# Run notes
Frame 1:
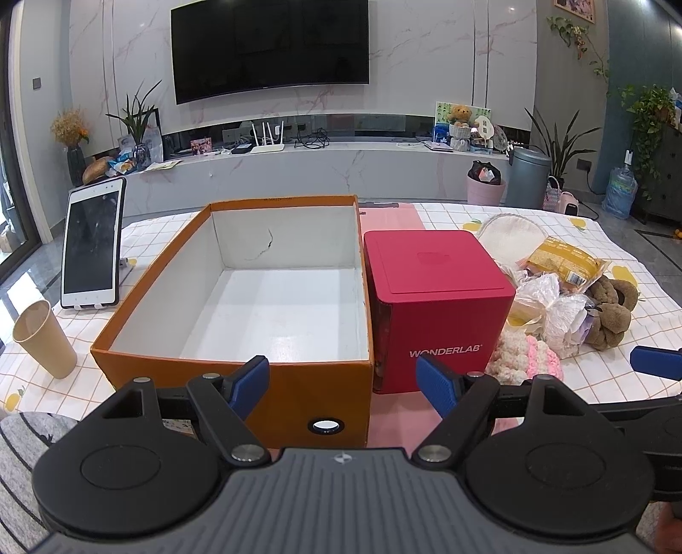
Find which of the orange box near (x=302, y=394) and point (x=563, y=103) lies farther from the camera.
point (x=563, y=103)

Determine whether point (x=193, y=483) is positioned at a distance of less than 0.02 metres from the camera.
nope

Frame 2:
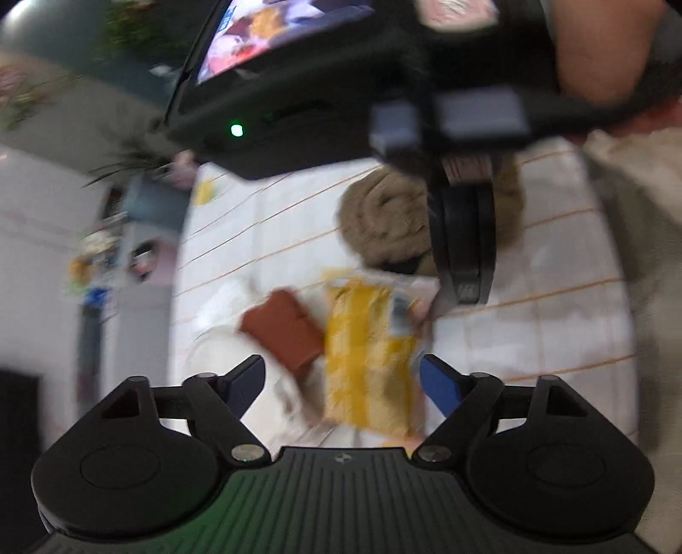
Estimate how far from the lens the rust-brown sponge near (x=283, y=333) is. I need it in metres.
around 0.28 metres

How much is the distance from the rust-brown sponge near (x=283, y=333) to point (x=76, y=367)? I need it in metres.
around 1.69 metres

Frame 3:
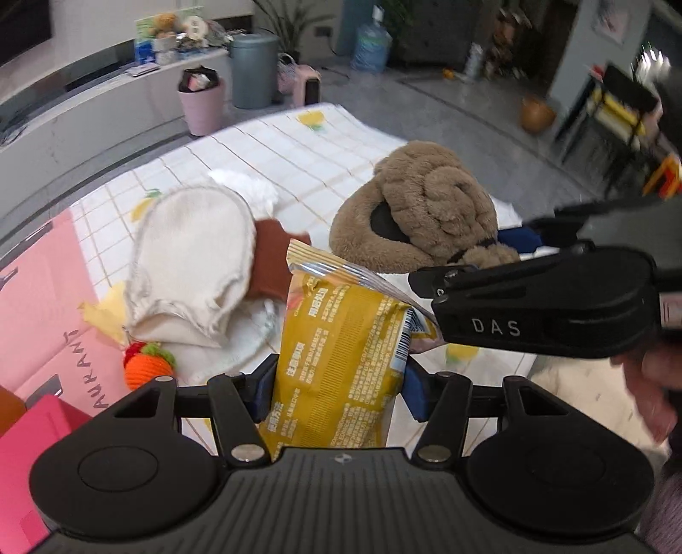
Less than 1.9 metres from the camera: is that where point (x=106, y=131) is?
yep

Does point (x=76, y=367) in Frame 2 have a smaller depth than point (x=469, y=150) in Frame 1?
yep

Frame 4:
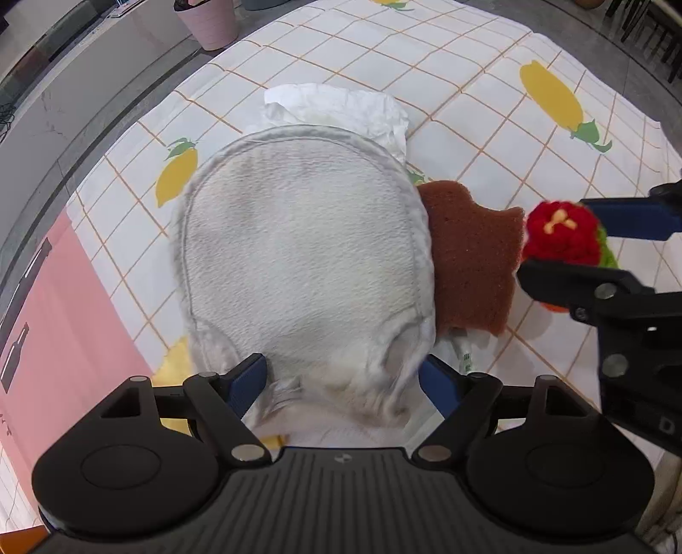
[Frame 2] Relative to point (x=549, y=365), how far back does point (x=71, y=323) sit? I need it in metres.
around 1.07 metres

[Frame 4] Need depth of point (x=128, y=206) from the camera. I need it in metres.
around 0.21 metres

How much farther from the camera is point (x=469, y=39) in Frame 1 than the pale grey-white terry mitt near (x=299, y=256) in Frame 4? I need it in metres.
1.25 metres

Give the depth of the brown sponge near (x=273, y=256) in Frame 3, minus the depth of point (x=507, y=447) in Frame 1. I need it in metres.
0.21 metres

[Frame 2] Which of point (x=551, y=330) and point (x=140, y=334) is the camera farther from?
point (x=140, y=334)

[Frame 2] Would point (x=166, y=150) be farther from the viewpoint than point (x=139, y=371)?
yep

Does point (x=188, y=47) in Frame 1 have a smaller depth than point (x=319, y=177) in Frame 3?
nope

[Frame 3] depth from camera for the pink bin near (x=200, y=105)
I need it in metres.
around 1.08 metres

